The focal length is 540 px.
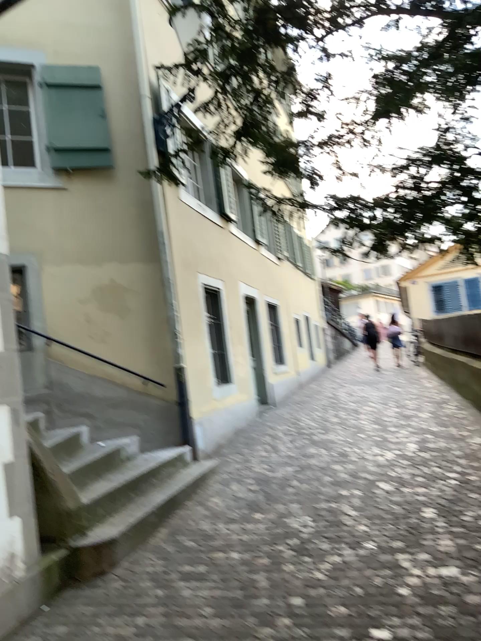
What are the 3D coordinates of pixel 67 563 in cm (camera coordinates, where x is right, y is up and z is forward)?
(-113, -159, 348)

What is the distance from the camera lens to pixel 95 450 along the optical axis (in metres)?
4.90

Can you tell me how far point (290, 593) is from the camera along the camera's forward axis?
3033 millimetres

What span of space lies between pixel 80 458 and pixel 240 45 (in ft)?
11.3

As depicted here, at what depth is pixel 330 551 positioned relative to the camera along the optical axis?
3.52 m

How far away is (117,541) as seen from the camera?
3.90 meters

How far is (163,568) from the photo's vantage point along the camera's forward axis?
352cm

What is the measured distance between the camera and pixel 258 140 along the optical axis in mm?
3877

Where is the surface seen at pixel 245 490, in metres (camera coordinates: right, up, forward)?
(0.04, -1.61, 5.00)

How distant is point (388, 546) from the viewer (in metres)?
3.48

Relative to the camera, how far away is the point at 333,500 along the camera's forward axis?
4.49 m

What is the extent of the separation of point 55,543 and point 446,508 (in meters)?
2.79

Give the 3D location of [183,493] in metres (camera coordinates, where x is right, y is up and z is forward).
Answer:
(-0.54, -1.62, 4.96)

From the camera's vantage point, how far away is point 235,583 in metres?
3.22
